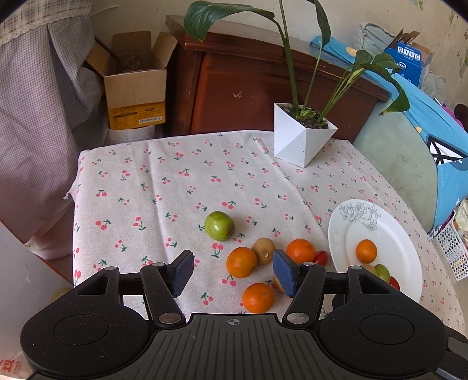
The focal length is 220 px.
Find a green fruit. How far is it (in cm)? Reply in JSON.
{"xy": [220, 227], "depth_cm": 21.8}
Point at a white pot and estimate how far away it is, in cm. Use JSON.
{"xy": [298, 143], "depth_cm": 32.4}
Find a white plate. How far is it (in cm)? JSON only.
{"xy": [356, 221], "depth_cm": 30.1}
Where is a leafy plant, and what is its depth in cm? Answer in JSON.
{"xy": [194, 25], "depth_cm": 15.5}
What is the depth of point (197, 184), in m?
0.28
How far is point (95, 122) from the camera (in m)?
0.37
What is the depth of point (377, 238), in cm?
29.1
